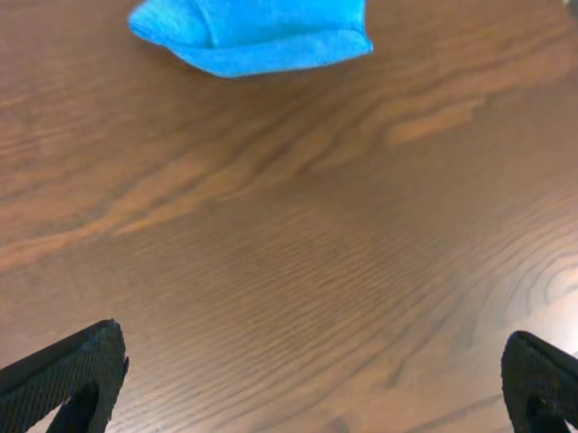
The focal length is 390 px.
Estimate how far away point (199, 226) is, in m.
0.29
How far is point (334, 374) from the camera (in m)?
0.29
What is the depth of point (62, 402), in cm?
7.2
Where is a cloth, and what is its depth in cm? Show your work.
Pixel: (239, 37)
Endpoints: (143, 39), (367, 39)
Size in pixels = 367 − 143 = 224 px
True size ≈ 17.9 cm
Depth = focal length × true size ÷ size in pixels = 390 × 17.9 ÷ 224 = 31.2 cm
